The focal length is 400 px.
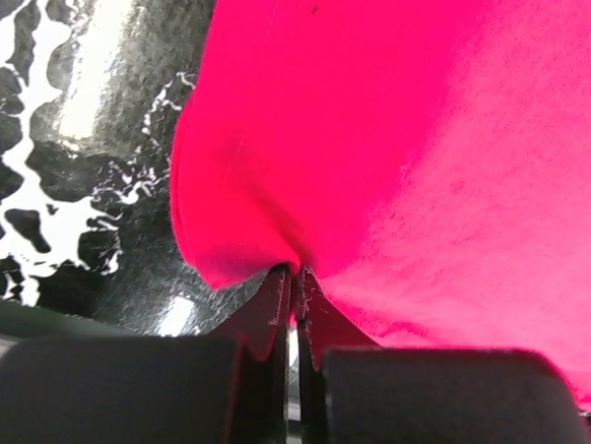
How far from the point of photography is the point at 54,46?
106 mm

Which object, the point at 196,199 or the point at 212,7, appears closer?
the point at 212,7

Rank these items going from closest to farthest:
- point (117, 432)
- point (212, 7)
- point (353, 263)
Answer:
point (117, 432) → point (212, 7) → point (353, 263)

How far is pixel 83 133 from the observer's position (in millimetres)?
117

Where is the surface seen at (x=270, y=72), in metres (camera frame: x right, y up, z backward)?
(-0.007, 0.044, -0.117)

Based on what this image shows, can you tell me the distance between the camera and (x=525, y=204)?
0.156m

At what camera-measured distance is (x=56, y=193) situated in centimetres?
12.4

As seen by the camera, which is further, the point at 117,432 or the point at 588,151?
the point at 588,151

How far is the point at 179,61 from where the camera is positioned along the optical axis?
112 mm

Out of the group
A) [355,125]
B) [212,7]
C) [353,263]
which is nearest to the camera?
[212,7]

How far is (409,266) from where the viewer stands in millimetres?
160

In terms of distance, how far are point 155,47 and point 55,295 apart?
0.094m

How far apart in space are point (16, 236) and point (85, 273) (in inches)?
0.95

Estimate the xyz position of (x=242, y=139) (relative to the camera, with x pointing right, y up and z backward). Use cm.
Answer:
(-1.7, 2.6, -12.4)

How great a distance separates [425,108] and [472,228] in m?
0.056

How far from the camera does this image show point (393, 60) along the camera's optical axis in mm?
120

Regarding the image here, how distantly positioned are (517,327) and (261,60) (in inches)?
6.78

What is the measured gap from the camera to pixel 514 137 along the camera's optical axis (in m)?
0.140

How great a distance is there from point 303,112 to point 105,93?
0.058 m

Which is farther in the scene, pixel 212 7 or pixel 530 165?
pixel 530 165

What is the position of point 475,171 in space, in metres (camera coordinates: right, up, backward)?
(0.066, 0.019, -0.145)

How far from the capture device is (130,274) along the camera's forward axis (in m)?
0.143

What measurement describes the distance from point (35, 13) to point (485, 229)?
164 mm
